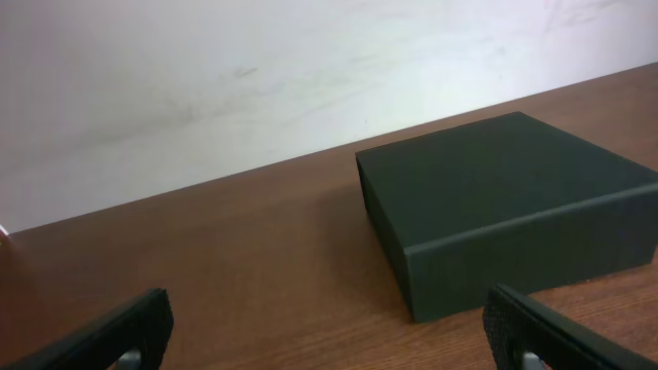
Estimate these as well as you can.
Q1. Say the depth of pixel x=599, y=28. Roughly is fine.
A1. Its depth is about 61 cm.

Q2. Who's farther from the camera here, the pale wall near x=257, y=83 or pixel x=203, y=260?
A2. Farther: the pale wall near x=257, y=83

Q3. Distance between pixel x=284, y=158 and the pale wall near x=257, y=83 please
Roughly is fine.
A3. Estimated: 14 cm.

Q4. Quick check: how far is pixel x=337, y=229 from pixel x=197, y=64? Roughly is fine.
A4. Around 36 cm.

